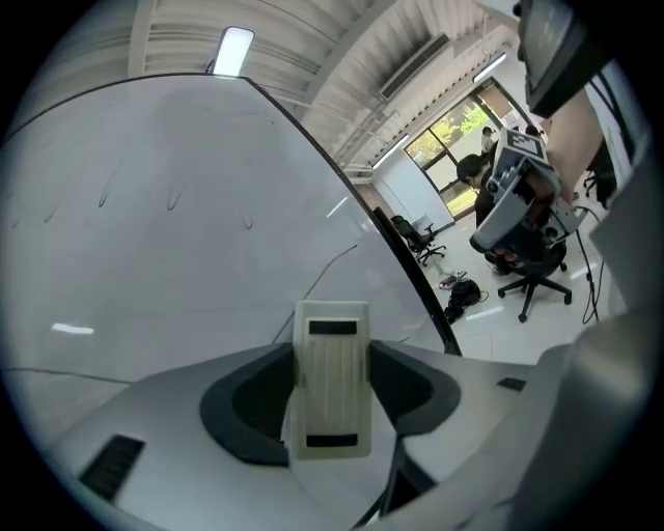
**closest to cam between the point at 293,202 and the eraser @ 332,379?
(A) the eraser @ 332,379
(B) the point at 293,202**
A

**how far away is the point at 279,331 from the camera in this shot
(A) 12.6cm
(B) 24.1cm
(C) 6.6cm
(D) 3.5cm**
A

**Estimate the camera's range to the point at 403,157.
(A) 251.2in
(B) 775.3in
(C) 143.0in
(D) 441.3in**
C

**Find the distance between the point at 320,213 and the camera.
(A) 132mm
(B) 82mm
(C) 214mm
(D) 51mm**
C

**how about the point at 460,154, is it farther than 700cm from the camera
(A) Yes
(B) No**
B

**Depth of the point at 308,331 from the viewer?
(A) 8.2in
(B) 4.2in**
B

